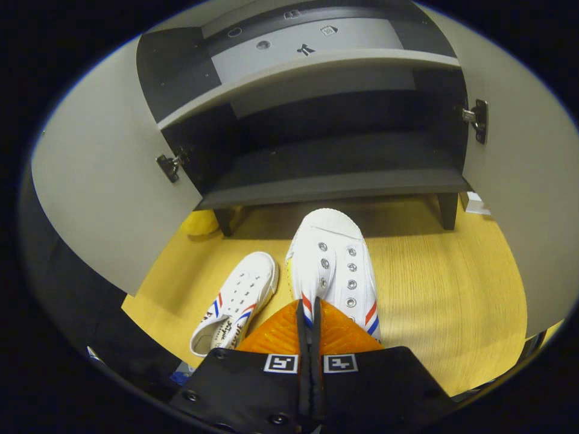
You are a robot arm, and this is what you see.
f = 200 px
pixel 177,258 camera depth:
422 mm
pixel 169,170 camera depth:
281 mm
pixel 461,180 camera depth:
173 mm
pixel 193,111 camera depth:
218 mm
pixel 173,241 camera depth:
487 mm
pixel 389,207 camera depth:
349 mm
